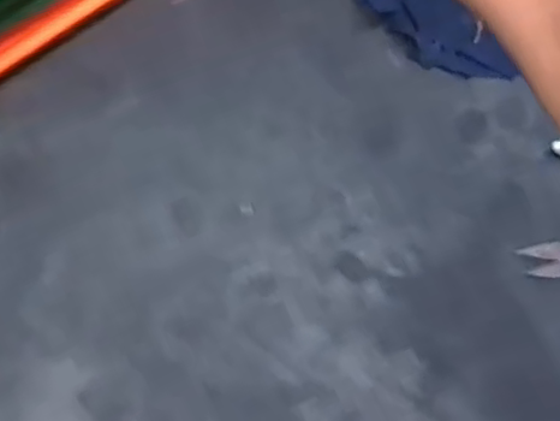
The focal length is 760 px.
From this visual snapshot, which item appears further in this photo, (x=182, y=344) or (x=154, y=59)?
(x=154, y=59)

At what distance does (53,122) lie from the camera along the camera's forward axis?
552mm

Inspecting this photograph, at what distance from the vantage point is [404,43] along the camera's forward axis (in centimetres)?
55.4

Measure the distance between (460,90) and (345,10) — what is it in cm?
10.5

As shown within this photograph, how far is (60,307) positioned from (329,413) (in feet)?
0.62

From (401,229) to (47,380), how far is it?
9.94 inches

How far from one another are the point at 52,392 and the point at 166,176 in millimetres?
158

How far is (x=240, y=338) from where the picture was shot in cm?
50.9

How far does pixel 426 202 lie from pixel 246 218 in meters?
0.12

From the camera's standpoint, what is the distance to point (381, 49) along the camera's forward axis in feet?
1.81

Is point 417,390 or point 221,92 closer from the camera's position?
point 417,390

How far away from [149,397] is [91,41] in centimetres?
25.7

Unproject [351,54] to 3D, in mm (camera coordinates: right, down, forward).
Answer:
(53, -115, 553)

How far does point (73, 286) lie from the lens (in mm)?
517

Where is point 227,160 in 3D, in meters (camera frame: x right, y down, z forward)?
(-0.037, -0.036, 0.540)

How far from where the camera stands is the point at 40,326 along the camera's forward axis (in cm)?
51.2

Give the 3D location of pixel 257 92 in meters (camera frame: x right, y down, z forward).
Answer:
(-0.016, -0.087, 0.555)

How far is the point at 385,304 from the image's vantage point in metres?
0.52

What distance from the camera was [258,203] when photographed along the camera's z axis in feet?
1.75

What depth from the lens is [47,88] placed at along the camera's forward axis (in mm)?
558
